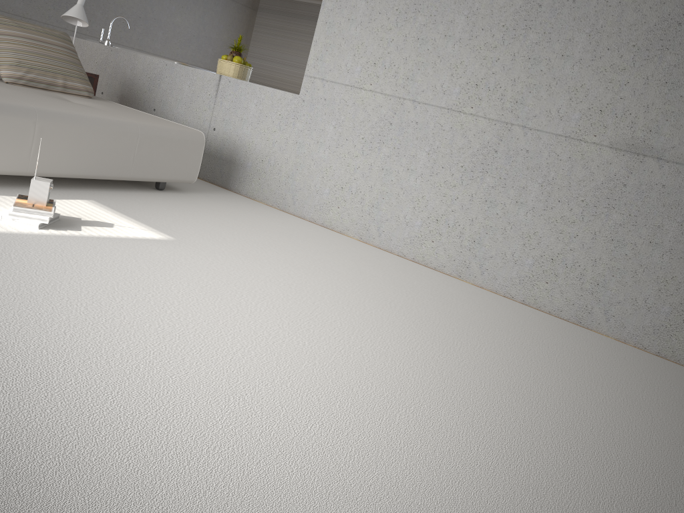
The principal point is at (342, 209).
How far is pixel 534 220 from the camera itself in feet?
13.5

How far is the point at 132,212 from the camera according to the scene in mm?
3807

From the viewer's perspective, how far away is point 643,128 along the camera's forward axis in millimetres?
3754

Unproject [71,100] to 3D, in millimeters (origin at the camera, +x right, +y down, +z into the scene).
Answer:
(-2151, -863, 4688)

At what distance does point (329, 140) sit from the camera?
195 inches

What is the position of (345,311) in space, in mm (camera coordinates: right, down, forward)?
(19, 518, 2990)

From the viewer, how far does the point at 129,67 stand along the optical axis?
20.4 ft

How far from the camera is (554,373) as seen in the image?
2902mm

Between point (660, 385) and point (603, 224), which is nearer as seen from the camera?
point (660, 385)

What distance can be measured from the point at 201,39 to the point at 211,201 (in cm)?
570

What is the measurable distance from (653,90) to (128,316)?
3350mm

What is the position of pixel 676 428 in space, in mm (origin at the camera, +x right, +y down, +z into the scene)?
(1474, 967, 2604)

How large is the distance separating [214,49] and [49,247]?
306 inches

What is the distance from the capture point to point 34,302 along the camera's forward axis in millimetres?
2184

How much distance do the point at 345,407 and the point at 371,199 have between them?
2.85 metres

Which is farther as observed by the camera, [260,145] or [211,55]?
[211,55]

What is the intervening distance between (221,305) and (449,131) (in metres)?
2.45

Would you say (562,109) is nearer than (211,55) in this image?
Yes

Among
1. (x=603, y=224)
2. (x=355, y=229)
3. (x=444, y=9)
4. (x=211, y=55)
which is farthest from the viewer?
(x=211, y=55)

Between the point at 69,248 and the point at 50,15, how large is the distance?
19.3 feet

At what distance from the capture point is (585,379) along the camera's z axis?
115 inches

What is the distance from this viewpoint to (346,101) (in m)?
4.87

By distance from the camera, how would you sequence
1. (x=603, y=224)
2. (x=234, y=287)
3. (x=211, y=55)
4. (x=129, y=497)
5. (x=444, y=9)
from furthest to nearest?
(x=211, y=55)
(x=444, y=9)
(x=603, y=224)
(x=234, y=287)
(x=129, y=497)
